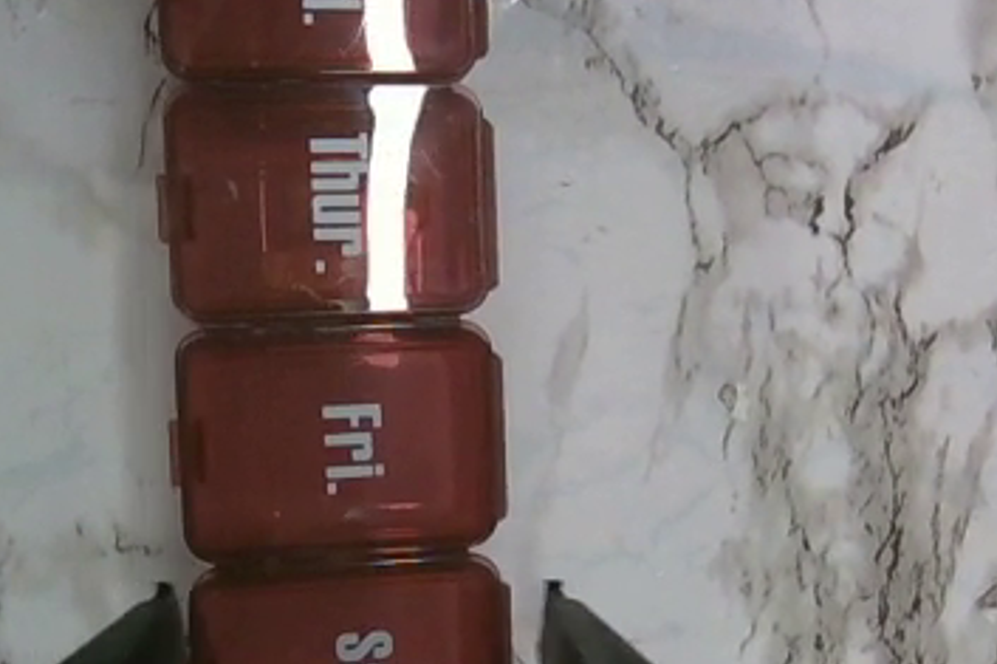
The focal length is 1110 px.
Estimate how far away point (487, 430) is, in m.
0.143
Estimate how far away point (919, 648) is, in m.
0.216
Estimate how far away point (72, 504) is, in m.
0.187
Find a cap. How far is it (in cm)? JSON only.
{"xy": [312, 202], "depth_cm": 13.4}
